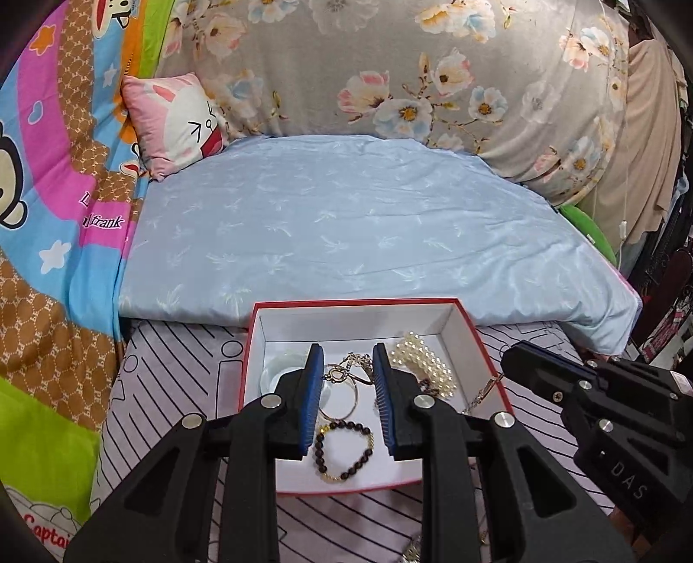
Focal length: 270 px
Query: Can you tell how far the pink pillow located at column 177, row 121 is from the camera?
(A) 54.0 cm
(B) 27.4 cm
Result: (A) 54.0 cm
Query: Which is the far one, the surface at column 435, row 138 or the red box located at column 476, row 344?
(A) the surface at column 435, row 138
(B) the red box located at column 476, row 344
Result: (A) the surface at column 435, row 138
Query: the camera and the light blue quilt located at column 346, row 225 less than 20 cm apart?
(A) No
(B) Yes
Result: (A) No
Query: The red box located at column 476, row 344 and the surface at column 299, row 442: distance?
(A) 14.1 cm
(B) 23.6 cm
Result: (B) 23.6 cm
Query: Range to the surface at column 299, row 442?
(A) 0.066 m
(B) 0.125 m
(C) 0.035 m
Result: (A) 0.066 m
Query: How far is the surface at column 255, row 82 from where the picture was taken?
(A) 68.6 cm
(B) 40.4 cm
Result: (A) 68.6 cm
